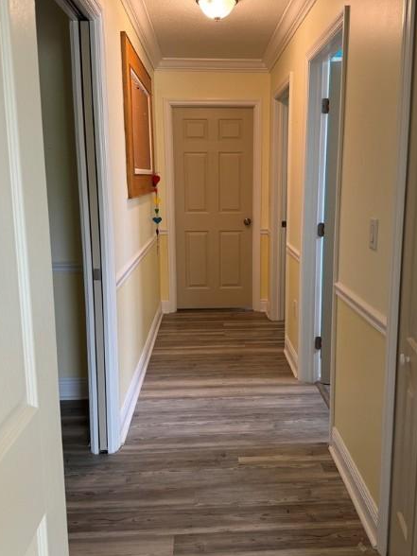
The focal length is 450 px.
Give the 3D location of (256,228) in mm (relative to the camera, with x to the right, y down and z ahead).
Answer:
(501, -516, 4642)

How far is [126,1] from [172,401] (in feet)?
7.96

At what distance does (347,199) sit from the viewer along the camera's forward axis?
2.02 m

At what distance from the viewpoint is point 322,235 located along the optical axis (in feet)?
9.63

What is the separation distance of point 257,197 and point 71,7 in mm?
2942

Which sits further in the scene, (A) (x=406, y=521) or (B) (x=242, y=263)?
(B) (x=242, y=263)

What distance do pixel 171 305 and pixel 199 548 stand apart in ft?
10.3

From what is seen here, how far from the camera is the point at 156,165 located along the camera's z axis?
441 centimetres

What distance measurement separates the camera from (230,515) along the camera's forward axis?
76.5 inches

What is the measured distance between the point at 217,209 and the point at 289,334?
5.45 feet

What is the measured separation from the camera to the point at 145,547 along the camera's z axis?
179cm

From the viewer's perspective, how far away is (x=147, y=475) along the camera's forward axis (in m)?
2.22

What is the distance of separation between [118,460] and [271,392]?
43.6 inches

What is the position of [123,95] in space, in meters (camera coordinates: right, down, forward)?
(-0.50, -1.07, 2.63)

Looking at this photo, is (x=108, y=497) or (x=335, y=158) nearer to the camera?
(x=108, y=497)

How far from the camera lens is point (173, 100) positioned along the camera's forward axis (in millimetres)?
4329

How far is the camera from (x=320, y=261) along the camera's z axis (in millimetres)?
2987

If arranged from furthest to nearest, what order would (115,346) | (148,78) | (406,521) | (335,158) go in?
1. (148,78)
2. (335,158)
3. (115,346)
4. (406,521)

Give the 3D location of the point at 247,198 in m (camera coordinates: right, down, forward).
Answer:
(0.40, -0.83, 4.63)

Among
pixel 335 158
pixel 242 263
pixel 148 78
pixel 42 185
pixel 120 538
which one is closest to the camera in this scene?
pixel 42 185

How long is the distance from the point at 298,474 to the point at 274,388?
0.92 meters

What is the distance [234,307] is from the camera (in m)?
4.91

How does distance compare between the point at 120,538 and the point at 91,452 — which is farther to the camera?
the point at 91,452
